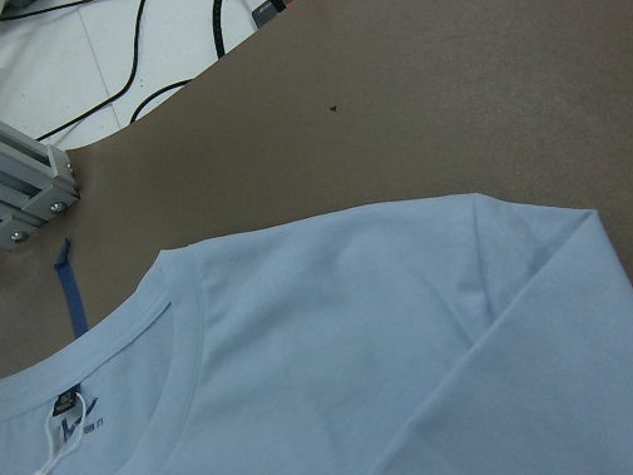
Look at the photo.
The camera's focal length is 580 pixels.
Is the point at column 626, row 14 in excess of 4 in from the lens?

yes

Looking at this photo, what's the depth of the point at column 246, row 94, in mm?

330 mm

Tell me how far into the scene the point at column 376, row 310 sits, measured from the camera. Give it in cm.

25.8 cm

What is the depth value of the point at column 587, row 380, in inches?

8.4 in

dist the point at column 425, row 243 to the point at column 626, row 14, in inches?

5.3 in

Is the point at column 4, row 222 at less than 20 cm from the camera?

no

